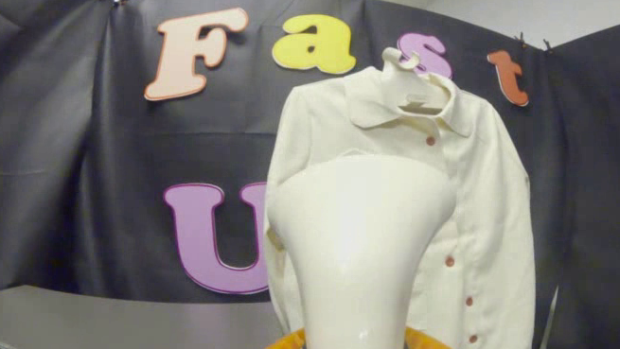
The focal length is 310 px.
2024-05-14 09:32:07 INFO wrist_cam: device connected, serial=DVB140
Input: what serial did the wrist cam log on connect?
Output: DVB140
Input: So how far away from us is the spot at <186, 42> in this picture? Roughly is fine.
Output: about 70 centimeters
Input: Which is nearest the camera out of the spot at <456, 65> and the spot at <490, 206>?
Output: the spot at <490, 206>
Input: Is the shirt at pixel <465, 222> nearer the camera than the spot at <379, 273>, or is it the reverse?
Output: the spot at <379, 273>
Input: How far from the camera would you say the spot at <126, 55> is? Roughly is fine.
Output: about 66 centimeters
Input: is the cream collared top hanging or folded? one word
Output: hanging
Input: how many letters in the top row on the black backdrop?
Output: four letters
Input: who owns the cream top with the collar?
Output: can't tell from the photo
